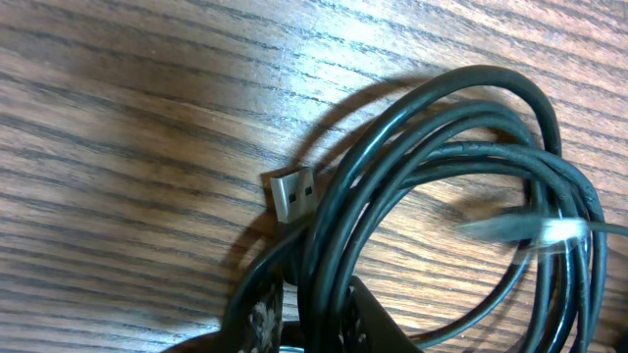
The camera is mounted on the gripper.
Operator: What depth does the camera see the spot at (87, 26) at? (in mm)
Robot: 71 mm
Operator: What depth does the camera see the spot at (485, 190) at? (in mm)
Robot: 111 mm
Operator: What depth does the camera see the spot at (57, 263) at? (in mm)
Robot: 79 mm
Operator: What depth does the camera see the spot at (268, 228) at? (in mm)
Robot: 92 mm
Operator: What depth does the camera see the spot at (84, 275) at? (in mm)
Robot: 82 mm
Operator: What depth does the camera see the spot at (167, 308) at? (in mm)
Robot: 89 mm
